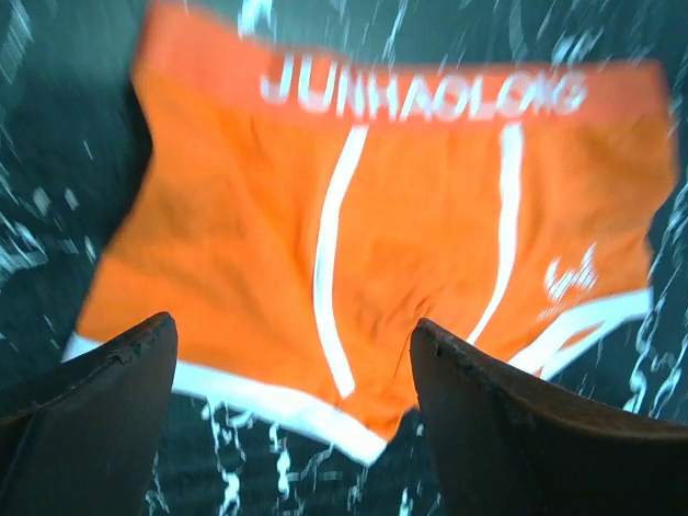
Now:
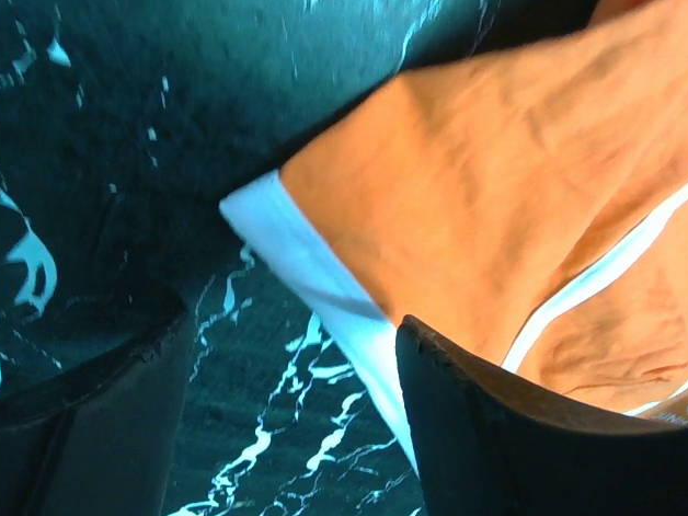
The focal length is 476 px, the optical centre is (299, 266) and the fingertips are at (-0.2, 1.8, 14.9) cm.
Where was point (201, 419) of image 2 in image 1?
[179, 481]
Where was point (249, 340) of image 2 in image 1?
[175, 421]
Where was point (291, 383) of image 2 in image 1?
[223, 437]
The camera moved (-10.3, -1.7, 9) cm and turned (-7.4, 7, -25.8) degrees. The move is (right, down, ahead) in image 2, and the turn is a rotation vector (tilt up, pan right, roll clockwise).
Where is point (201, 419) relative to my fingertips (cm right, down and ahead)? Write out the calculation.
Same point in image 1: (179, 481)
Lens distortion: small
Corrected for the turn = (179, 481) rotated by (7.4, -7, 25.8) degrees = (53, 335)
Parallax in x = 53 - 201 = -148 px
Pixels from centre = 53 - 299 = -246 px
Depth = (focal length * move right - pixels from centre * move ahead) / parallax = (476 * (-10.3) - (-246) * 9) / (-148) = (-4902.8 - (-2214)) / (-148) = -2688.8 / (-148) = 18.2 cm
Right of the camera = (x - centre x) * depth / focal length = (201 - 299) * 18.2 / 476 = -3.7 cm
Down from the camera = (y - centre y) * depth / focal length = (419 - 266) * 18.2 / 476 = 5.8 cm
From the fingertips = (right, down, depth) - fingertips = (-3.7, 5.8, 18.2) - (-0.2, 1.8, 14.9) = (-3.5, 4.0, 3.3) cm
If I closed now, would that point be between the fingertips? no
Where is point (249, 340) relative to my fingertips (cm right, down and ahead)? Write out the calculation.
Same point in image 1: (175, 421)
Lens distortion: small
Corrected for the turn = (175, 421) rotated by (7.4, -7, 25.8) degrees = (73, 280)
Parallax in x = 73 - 249 = -176 px
Pixels from centre = 73 - 299 = -226 px
Depth = (focal length * move right - pixels from centre * move ahead) / parallax = (476 * (-10.3) - (-226) * 9) / (-176) = (-4902.8 - (-2034)) / (-176) = -2868.8 / (-176) = 16.3 cm
Right of the camera = (x - centre x) * depth / focal length = (249 - 299) * 16.3 / 476 = -1.7 cm
Down from the camera = (y - centre y) * depth / focal length = (340 - 266) * 16.3 / 476 = 2.5 cm
From the fingertips = (right, down, depth) - fingertips = (-1.7, 2.5, 16.3) - (-0.2, 1.8, 14.9) = (-1.5, 0.7, 1.4) cm
If I closed now, would that point be between the fingertips? maybe
